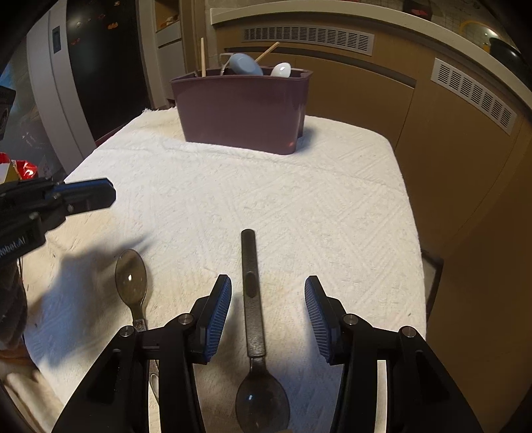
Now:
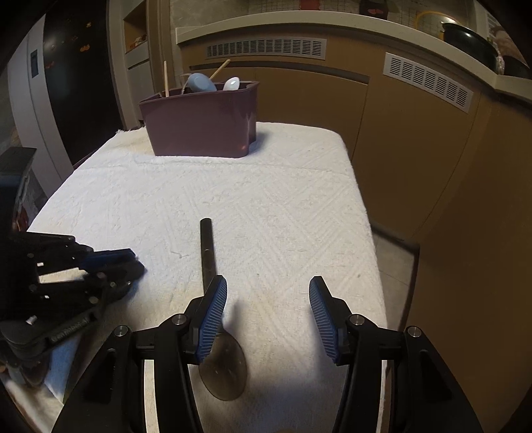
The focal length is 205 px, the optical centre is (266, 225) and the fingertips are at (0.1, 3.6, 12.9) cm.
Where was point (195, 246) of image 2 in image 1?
[234, 264]
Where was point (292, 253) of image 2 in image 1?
[347, 284]
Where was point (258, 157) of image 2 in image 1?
[306, 157]
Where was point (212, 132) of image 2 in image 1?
[257, 123]
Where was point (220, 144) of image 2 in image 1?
[264, 137]
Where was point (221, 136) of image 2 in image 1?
[267, 128]
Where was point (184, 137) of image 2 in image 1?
[221, 124]
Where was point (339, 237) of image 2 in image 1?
[394, 268]
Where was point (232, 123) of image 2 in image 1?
[281, 114]
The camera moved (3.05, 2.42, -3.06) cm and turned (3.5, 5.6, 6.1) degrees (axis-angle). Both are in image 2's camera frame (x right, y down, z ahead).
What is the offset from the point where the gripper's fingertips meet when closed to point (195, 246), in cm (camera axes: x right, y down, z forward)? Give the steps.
In image 1: (234, 264)
Lens distortion: small
Without the rotation = (234, 264) rotated by (-3.5, -5.6, -6.1) degrees = (218, 282)
Disparity in y = 282 - 246 = 36 px
Pixels from centre = 282 - 225 = 57 px
Depth = (focal length * move down - pixels from centre * move ahead) / disparity = (205 * 2.42 - 57 * (-3.06)) / 36 = (496.1 - (-174.42)) / 36 = 670.52 / 36 = 18.6 cm
Right of the camera ≈ -6.8 cm
Down from the camera ≈ 1.9 cm
Offset = (right, down, depth) - fingertips = (-6.8, 1.9, 18.6) - (0.1, 3.6, 12.9) = (-6.9, -1.7, 5.7) cm
Would closing now pinch that exact spot? no
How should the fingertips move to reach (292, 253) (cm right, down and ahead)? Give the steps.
In image 1: (347, 284)
Lens distortion: too large to triangulate
Depth by eye ≈ 18.2 cm
Right of the camera = (x - centre x) * depth / focal length = (292 - 266) * 18.2 / 205 = 2.3 cm
Down from the camera = (y - centre y) * depth / focal length = (253 - 225) * 18.2 / 205 = 2.5 cm
Offset = (right, down, depth) - fingertips = (2.3, 2.5, 18.2) - (0.1, 3.6, 12.9) = (2.2, -1.1, 5.3) cm
Would closing now pinch that exact spot? no
